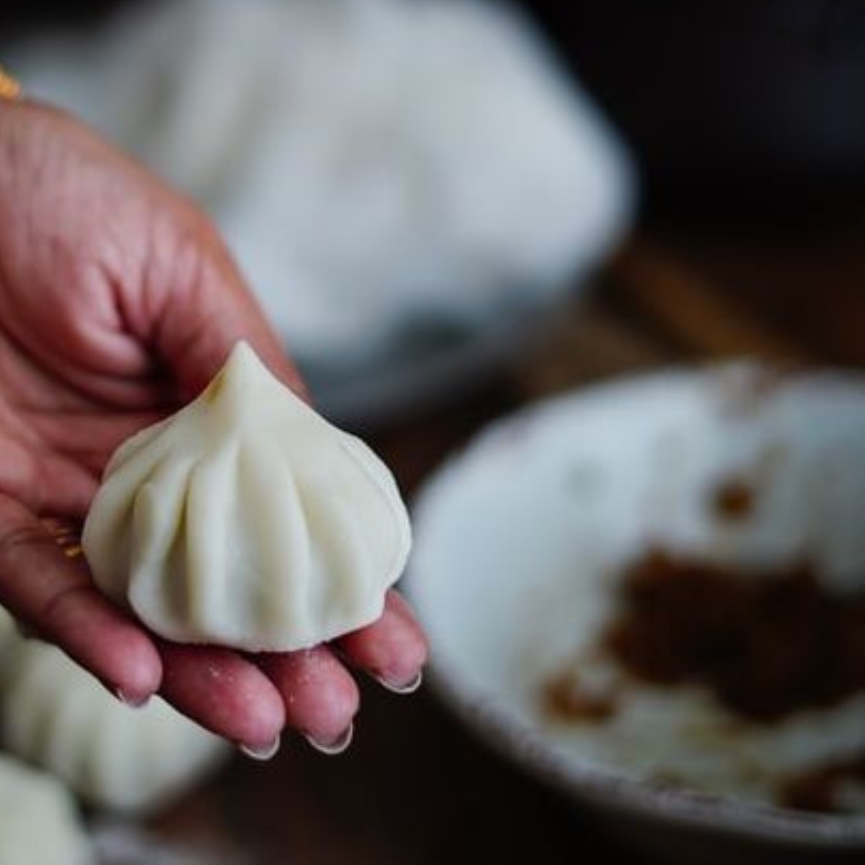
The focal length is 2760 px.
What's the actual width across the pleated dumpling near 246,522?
53 mm

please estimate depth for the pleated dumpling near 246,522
459 mm

